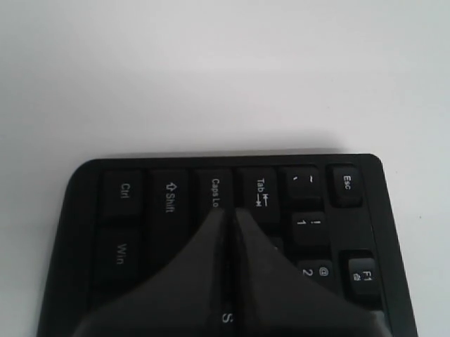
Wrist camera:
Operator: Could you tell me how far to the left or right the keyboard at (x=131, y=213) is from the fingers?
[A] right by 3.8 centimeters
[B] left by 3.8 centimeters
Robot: [B]
